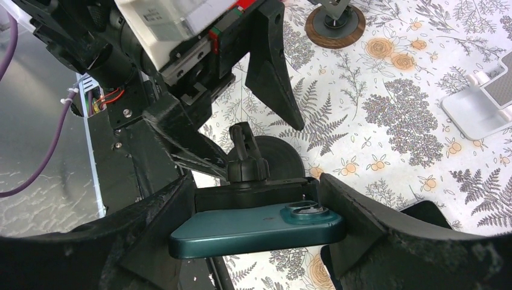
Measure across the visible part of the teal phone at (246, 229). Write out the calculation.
Physical span ≈ 6.7 cm
Endpoints: (169, 238), (343, 219)
Apparent span = √((343 - 169)² + (238 - 219)²) = 175 px
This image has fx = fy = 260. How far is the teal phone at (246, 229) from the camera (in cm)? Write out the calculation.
Depth = focal length × physical span / apparent span = 260 × 6.7 / 175 = 10.0 cm
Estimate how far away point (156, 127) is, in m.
0.157
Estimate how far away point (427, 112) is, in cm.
34.7
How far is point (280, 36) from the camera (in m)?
0.206
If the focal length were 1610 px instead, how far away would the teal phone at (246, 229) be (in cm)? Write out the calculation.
Depth = focal length × physical span / apparent span = 1610 × 6.7 / 175 = 61.6 cm
